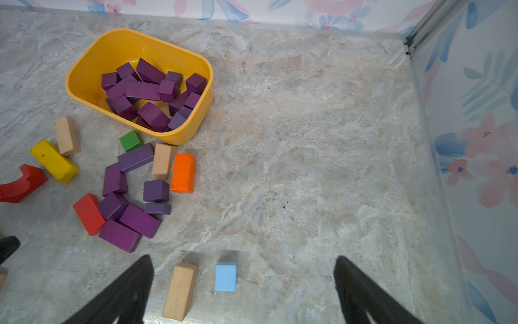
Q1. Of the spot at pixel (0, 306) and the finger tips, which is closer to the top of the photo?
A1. the finger tips

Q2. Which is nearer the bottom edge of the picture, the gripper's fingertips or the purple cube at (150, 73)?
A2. the gripper's fingertips

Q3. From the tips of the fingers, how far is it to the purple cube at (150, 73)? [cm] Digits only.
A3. 40.0

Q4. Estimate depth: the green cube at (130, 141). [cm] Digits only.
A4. 35.0

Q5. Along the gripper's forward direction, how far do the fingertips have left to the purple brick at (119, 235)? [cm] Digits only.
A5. 15.3

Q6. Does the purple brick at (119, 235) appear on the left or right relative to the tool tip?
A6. left

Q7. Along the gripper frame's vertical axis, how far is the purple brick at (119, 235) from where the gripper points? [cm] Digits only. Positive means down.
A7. 14.7

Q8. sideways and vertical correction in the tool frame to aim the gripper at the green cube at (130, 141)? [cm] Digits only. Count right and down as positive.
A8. -22.7, 3.5

